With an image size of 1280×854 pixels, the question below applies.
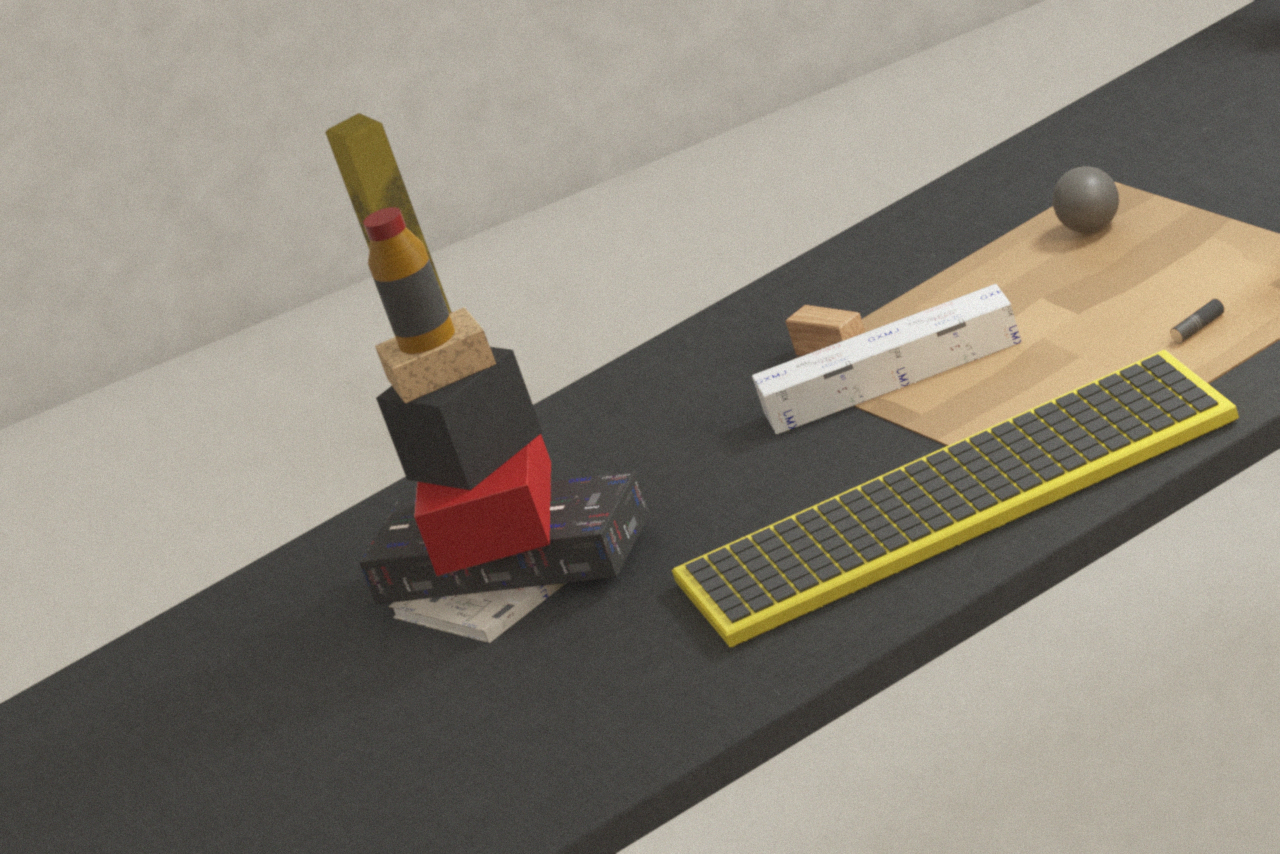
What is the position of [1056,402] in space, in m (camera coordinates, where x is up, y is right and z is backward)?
(0.019, 0.328, -3.341)

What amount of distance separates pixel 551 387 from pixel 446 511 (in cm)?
256.7

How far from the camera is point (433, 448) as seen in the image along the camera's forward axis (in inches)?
130.33

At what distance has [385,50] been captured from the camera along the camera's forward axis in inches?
246.42

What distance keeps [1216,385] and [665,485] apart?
1.505 ft

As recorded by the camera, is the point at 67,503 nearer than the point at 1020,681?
No

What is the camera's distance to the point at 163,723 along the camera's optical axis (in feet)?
11.043

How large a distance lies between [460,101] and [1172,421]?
3177 mm

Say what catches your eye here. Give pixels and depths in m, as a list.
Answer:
- ball (1085,199): 3.586 m

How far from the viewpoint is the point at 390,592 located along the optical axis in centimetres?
339.5

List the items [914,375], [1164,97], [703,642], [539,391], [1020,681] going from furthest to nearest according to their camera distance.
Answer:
[539,391] > [1020,681] > [1164,97] > [914,375] > [703,642]

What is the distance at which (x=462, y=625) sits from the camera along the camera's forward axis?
3.332 meters

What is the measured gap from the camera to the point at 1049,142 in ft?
12.506

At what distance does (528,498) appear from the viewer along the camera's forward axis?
3295 mm

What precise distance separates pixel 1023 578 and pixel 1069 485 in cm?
10.3

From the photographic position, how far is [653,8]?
20.835ft

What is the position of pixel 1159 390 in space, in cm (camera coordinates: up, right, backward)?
(2.8, 40.5, -330.6)

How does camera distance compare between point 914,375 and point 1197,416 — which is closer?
point 1197,416
